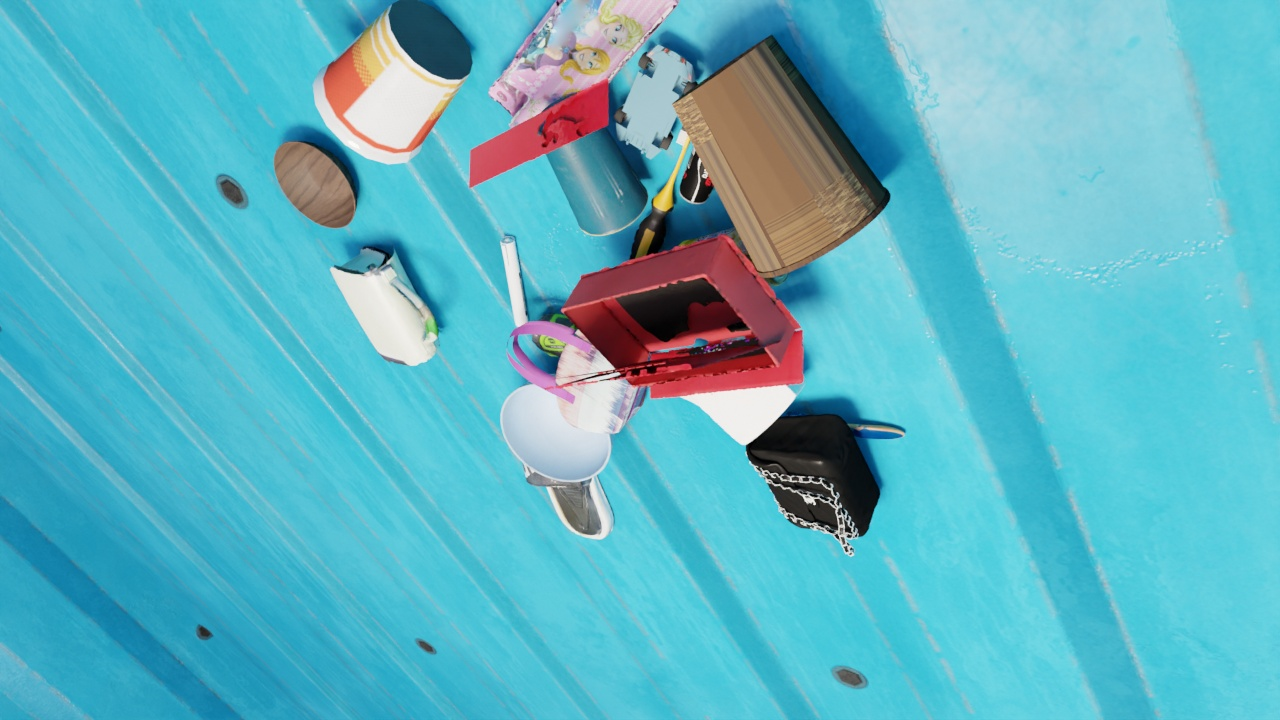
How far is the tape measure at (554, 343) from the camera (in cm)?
112.2
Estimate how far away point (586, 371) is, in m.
1.041
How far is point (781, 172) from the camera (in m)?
0.725
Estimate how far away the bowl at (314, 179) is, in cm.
113.1
